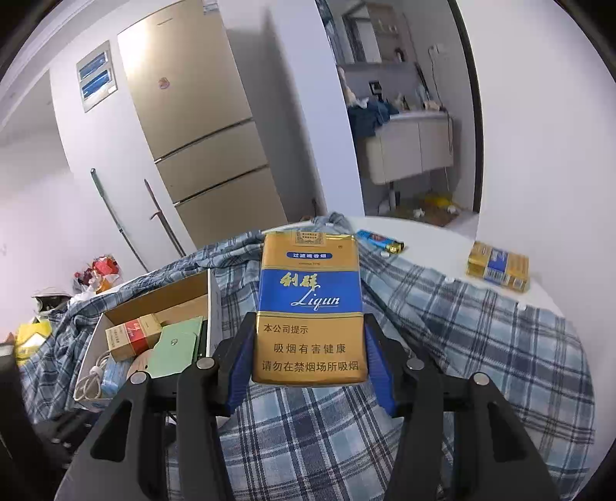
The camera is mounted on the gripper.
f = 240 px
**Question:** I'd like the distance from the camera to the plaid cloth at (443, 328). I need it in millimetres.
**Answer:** 204 mm

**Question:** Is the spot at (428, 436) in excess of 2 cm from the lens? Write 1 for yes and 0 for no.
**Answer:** 1

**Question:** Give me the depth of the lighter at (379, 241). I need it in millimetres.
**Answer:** 338 mm

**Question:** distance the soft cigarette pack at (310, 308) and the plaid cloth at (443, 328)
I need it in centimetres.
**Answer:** 17.4 cm

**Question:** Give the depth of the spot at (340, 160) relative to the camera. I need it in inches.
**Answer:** 48.8 in

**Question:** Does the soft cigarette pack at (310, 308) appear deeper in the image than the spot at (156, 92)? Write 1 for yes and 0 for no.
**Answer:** 0

